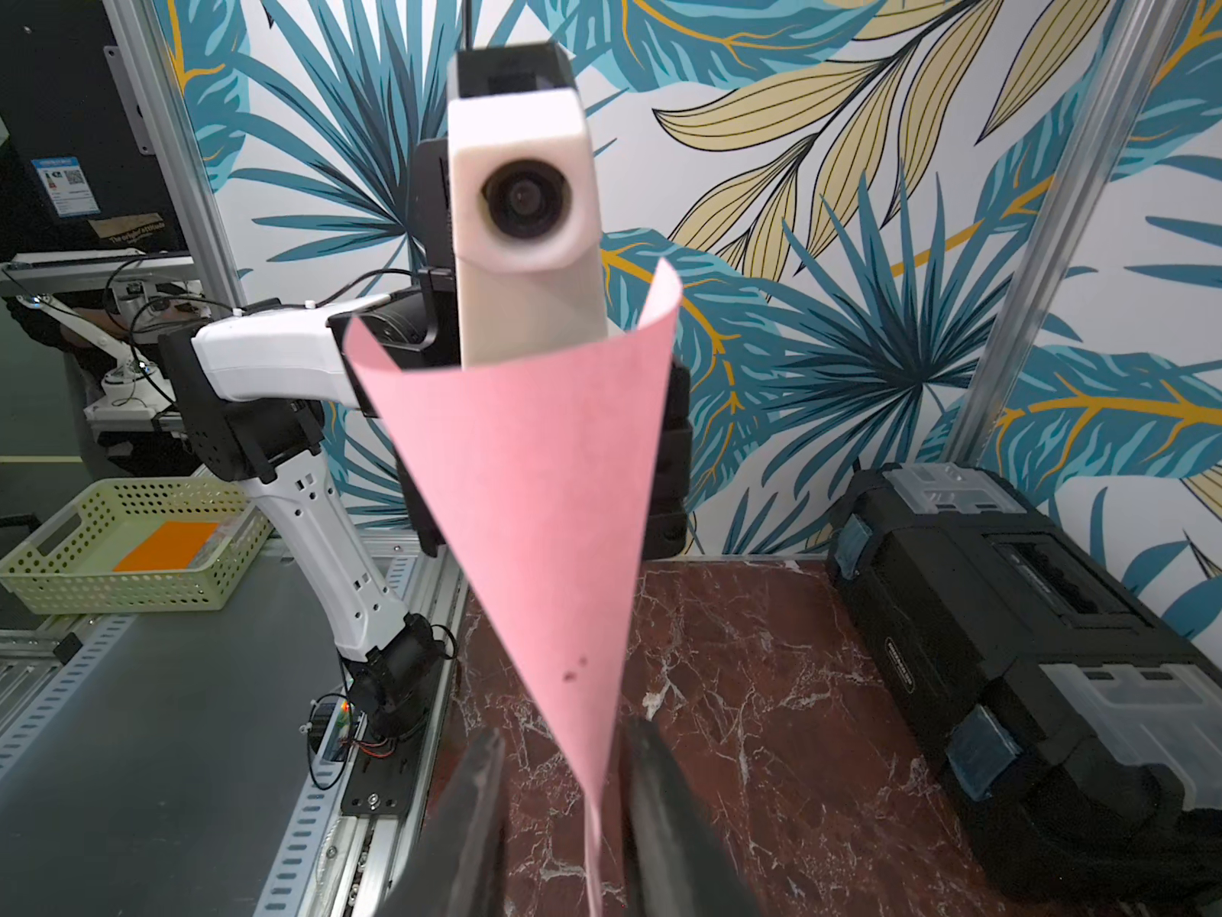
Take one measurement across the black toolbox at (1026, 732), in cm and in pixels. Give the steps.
Actual size ≈ 25.6 cm
Edges: (957, 813), (1139, 603)
Size in pixels = √((1139 - 957)² + (813 - 603)²) = 278 px
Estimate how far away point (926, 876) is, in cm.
48.1
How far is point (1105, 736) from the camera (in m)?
0.396
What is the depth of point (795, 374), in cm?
71.3
